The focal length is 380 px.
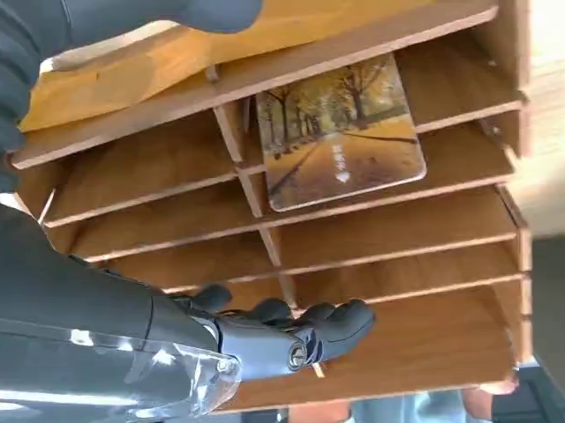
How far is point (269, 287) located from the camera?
208mm

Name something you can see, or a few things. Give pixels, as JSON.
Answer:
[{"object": "card", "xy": [337, 133]}]

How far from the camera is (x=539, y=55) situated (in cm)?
21.1

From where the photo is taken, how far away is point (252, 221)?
0.158 metres

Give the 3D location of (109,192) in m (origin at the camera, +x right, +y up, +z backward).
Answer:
(-0.077, 0.008, -0.168)

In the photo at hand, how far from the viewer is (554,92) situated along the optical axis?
22.9cm

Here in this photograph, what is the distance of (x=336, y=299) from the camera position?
178mm

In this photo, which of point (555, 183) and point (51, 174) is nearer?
point (51, 174)

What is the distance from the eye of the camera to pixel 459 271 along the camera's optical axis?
0.549 feet

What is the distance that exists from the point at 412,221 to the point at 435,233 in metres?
0.011

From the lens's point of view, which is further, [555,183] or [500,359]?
[555,183]

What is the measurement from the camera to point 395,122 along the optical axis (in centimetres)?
13.8

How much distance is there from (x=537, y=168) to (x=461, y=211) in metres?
0.158

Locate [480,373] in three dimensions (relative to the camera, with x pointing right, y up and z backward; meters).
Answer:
(0.096, -0.079, -0.186)

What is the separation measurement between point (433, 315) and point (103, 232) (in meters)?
0.176

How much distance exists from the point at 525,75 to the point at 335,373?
0.164 m

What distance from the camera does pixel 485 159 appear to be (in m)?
0.151
